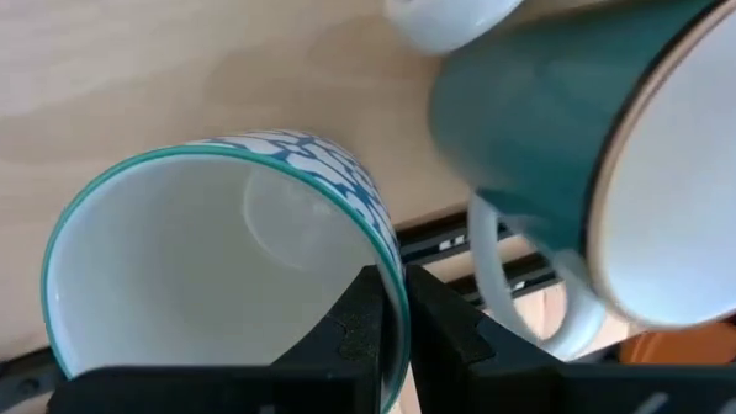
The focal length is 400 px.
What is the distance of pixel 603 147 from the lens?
0.093m

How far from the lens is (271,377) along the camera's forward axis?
1.35 inches

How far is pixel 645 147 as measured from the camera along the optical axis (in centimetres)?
9.3

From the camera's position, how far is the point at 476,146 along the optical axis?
14.9 cm

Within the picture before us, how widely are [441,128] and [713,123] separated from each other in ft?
0.325

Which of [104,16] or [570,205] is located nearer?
[570,205]

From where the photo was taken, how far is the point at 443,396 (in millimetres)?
72

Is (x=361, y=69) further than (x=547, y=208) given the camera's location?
Yes

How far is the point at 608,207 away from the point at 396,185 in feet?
0.402

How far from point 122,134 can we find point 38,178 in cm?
3.9

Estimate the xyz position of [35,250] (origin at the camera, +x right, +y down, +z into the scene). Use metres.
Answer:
(-0.148, 0.019, 0.173)

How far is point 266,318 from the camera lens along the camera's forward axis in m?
0.136

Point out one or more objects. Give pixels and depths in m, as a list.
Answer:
- teal mug (546, 125): 0.112 m

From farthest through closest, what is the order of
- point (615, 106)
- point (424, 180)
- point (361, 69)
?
1. point (424, 180)
2. point (361, 69)
3. point (615, 106)

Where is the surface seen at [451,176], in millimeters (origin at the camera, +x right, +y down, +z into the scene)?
(45, -16, 219)

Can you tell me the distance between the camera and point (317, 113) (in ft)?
0.609

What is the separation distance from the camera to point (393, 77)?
19.0 cm

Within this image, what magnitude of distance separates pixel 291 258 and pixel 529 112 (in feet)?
0.319
